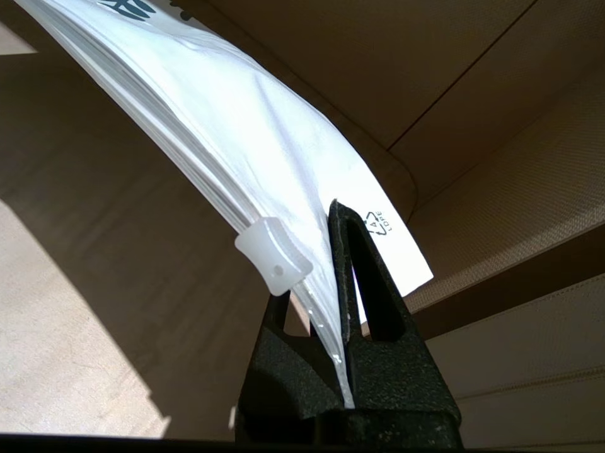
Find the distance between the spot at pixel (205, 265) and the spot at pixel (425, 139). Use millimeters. 200 millimeters
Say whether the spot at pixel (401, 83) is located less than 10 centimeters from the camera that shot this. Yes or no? No
